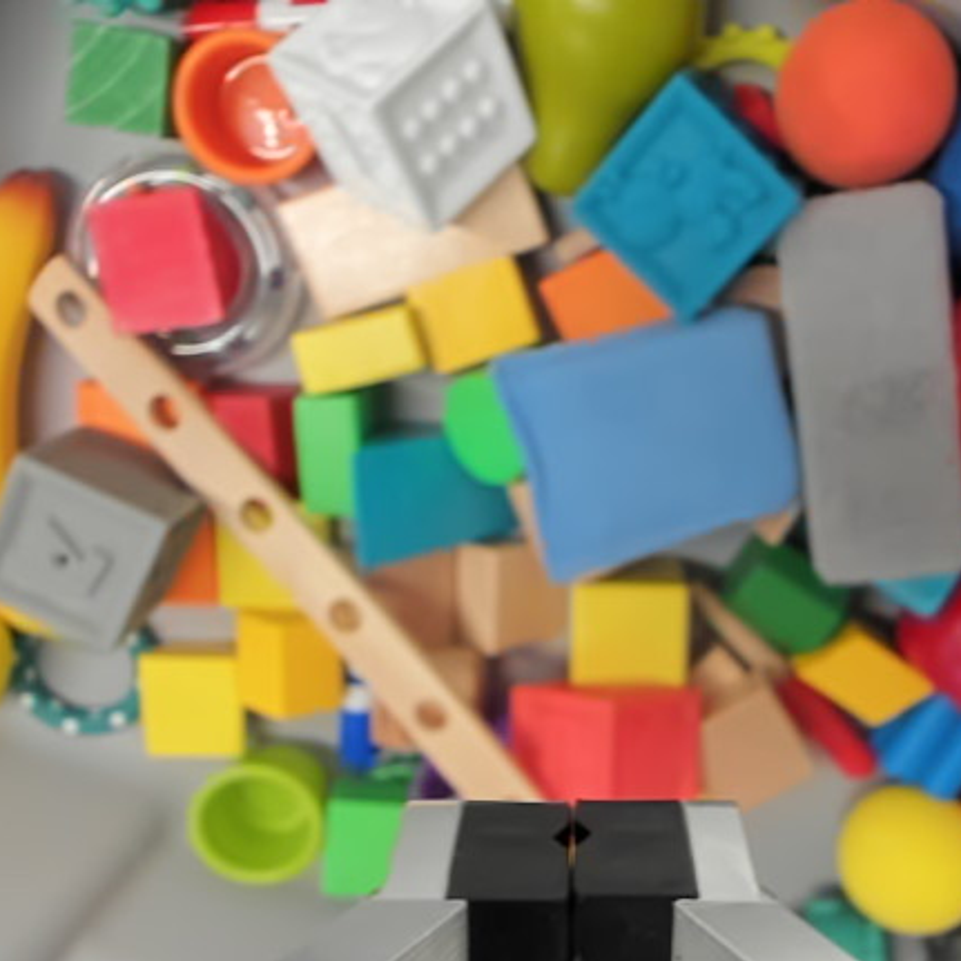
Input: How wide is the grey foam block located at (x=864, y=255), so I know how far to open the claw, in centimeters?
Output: roughly 5.0 cm
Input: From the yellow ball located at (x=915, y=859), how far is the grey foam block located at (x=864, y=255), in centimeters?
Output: Estimated: 22.8 cm.
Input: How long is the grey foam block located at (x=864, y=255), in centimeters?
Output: That's around 12.1 cm.
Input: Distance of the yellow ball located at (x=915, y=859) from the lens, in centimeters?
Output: Roughly 44.9 cm.
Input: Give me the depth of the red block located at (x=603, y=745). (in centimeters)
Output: Depth: 41.1 cm.
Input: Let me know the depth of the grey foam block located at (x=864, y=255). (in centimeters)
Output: I'd estimate 36.8 cm.
